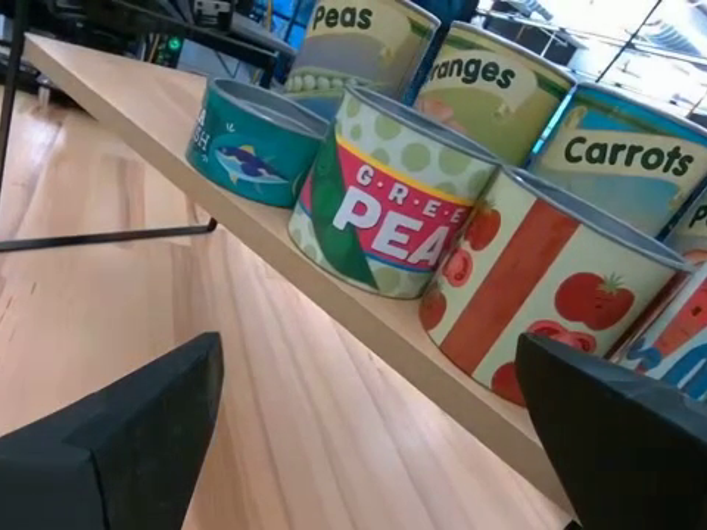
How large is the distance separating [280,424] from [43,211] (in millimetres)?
261

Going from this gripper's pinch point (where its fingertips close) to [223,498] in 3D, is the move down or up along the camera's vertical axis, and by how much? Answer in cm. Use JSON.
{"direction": "down", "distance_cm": 10.0}

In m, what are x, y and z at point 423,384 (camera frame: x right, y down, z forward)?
(0.022, 0.039, 0.155)

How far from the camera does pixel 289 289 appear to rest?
44.3 centimetres

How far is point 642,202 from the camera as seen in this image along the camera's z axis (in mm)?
209

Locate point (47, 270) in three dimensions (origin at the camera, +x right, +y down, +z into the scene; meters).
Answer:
(-0.212, 0.004, 0.319)

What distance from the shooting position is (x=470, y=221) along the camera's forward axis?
0.537ft

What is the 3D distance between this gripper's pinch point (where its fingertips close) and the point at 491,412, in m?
0.056

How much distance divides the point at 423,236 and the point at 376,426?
213 mm

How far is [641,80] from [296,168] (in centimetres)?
328.9

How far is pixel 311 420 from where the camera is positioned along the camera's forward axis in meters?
0.313

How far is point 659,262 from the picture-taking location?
0.130 metres

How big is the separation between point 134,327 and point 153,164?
0.487 feet

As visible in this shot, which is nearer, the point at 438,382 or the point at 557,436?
the point at 557,436

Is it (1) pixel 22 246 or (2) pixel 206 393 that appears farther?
(1) pixel 22 246

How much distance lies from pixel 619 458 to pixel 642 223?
168 millimetres

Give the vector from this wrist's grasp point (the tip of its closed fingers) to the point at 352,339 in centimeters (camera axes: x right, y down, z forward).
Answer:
(-0.7, 4.6, 30.8)

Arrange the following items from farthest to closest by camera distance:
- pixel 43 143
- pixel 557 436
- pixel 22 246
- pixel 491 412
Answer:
pixel 43 143, pixel 22 246, pixel 491 412, pixel 557 436

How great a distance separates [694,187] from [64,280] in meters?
0.364

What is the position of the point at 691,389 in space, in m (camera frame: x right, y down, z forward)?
(0.084, 0.031, 0.122)

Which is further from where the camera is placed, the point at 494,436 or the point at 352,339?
the point at 352,339

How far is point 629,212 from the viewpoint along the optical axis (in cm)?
21.2

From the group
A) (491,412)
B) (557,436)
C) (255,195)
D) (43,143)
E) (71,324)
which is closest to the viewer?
(557,436)

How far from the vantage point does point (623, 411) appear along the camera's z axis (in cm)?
7.6

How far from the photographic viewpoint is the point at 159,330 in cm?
32.0

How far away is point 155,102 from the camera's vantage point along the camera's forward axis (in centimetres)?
24.9

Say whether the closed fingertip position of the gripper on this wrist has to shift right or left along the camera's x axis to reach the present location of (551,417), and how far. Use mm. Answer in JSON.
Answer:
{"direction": "right", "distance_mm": 33}
